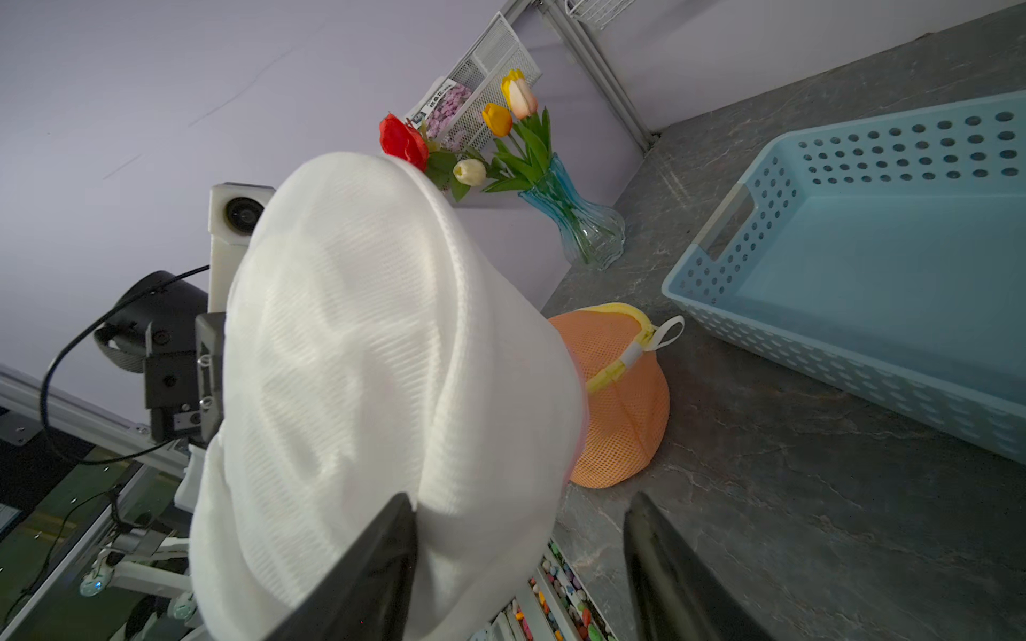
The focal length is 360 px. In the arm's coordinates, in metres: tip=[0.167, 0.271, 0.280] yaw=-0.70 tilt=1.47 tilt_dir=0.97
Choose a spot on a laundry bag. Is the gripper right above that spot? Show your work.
Laundry bag: at (343, 361)
Going straight down, the gripper lands at: (534, 526)
Gap right in the picture ≈ -0.018 m
Gap up in the picture ≈ 0.027 m
Picture right, in the arm's axes = (cos(yaw), sin(yaw)) = (cos(-0.70), sin(-0.70)) = (0.765, -0.644)
Picture up, in the arm's axes = (-sin(yaw), cos(yaw)) = (0.644, 0.765)
Move = gap right * picture right + gap up * picture up = -0.018 * (0.765, -0.644) + 0.027 * (0.644, 0.765) = (0.004, 0.032) m
Goal = tip + move = (0.167, 0.271) + (0.004, 0.032) = (0.171, 0.303) m
Distance to move = sqrt(0.004^2 + 0.032^2) = 0.032 m
Lined up (within 0.02 m)? 0.032 >= 0.02, so no
